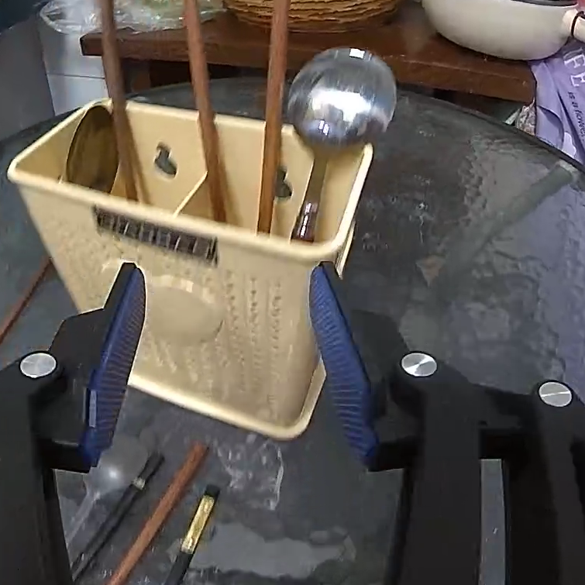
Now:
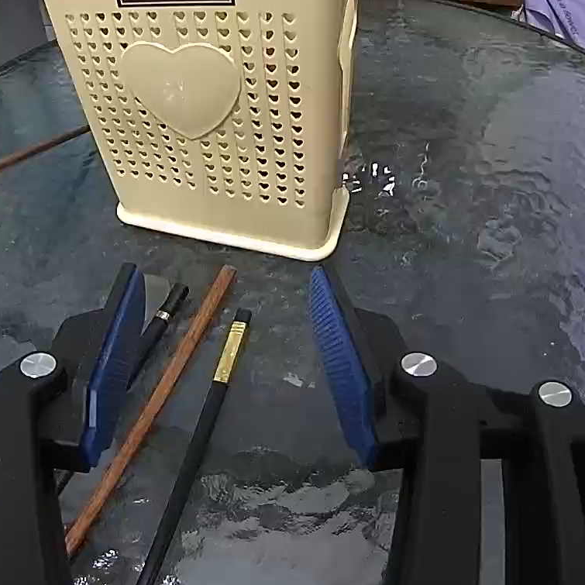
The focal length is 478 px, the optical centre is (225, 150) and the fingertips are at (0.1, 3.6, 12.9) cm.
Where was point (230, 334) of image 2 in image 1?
[198, 510]
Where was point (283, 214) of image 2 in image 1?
[259, 402]
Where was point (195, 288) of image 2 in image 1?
[172, 458]
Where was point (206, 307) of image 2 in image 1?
[179, 480]
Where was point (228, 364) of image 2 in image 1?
[195, 536]
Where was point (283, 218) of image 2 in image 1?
[260, 405]
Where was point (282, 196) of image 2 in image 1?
[258, 391]
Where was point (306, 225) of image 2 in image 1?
[281, 410]
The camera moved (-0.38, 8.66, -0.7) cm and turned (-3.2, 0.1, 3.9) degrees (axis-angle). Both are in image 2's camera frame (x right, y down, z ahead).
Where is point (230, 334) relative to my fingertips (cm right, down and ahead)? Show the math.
Same point in image 1: (198, 510)
Lens distortion: too large to triangulate
Depth ≈ 20.9 cm
Right of the camera ≈ 0.3 cm
Down from the camera ≈ 8.5 cm
From the fingertips = (right, down, depth) - fingertips = (0.3, 8.5, 20.9) - (0.1, 3.6, 12.9) = (0.2, 4.9, 8.0) cm
Is that point where the fingertips would close? no
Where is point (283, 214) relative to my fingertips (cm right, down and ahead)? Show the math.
Same point in image 1: (259, 402)
Lens distortion: too large to triangulate
Depth ≈ 23.7 cm
Right of the camera = (x - centre x) × depth / focal length = (283 - 225) × 23.7 / 478 = 2.9 cm
Down from the camera = (y - centre y) × depth / focal length = (214 - 150) × 23.7 / 478 = 3.2 cm
From the fingertips = (right, down, depth) - fingertips = (2.9, 3.2, 23.7) - (0.1, 3.6, 12.9) = (2.8, -0.4, 10.8) cm
Is that point where the fingertips would close? no
